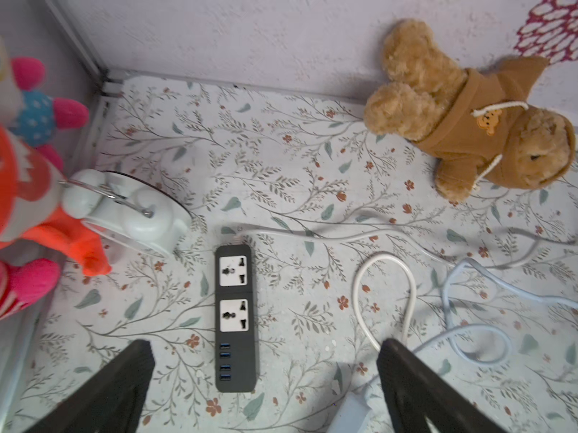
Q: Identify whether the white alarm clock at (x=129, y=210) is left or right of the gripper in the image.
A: left
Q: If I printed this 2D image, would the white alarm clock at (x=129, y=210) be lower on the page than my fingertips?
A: no
